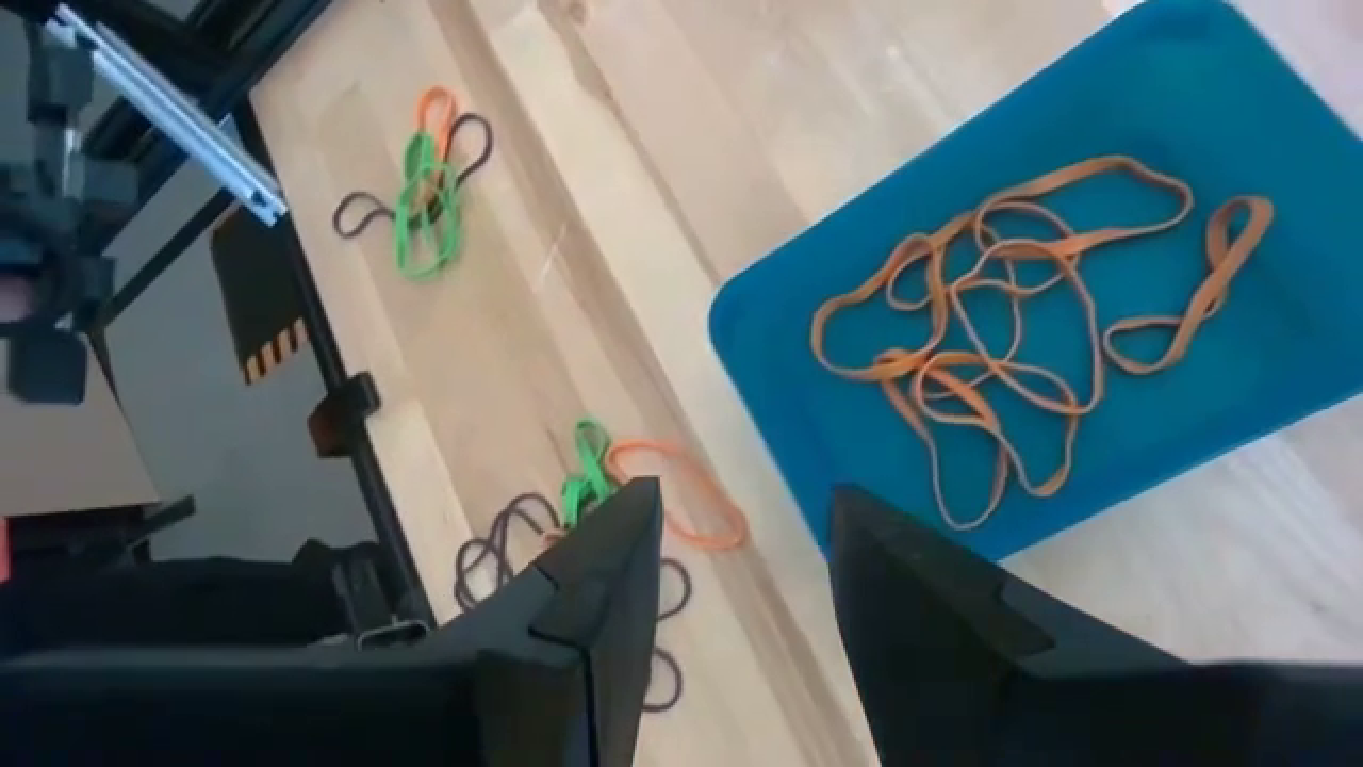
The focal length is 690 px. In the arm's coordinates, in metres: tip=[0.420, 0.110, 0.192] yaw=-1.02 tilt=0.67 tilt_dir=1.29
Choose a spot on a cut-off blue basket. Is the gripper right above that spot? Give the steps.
Cut-off blue basket: at (1176, 94)
Going straight down, the gripper lands at: (935, 484)
Error right in the picture ≈ 0.087 m
Error up in the picture ≈ 0.134 m
Picture right, in the arm's axes = (cos(yaw), sin(yaw)) = (cos(-1.02), sin(-1.02)) = (0.523, -0.852)
Picture up, in the arm's axes = (-sin(yaw), cos(yaw)) = (0.852, 0.523)
Move = error right · picture right + error up · picture up = 0.087 · (0.523, -0.852) + 0.134 · (0.852, 0.523) = (0.160, -0.004) m
New position = tip + move = (0.420, 0.110) + (0.160, -0.004) = (0.580, 0.106) m
Length of the move = √(0.160² + (-0.004)²) = 0.160 m
Lined up (within 0.02 m)? 0.160 ≥ 0.02, so no
